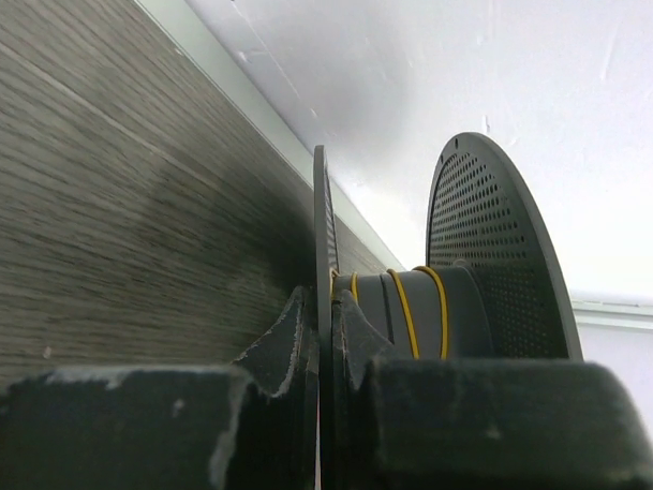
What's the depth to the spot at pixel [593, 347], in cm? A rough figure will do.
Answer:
Roughly 58 centimetres
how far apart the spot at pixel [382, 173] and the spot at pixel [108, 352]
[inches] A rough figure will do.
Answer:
Roughly 9 inches
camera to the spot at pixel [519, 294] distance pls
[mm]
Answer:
Roughly 140 millimetres
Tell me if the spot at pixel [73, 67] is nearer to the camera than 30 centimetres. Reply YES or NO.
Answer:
YES
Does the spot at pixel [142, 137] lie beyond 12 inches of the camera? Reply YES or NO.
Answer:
NO
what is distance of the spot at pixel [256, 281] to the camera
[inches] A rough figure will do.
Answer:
Roughly 8 inches
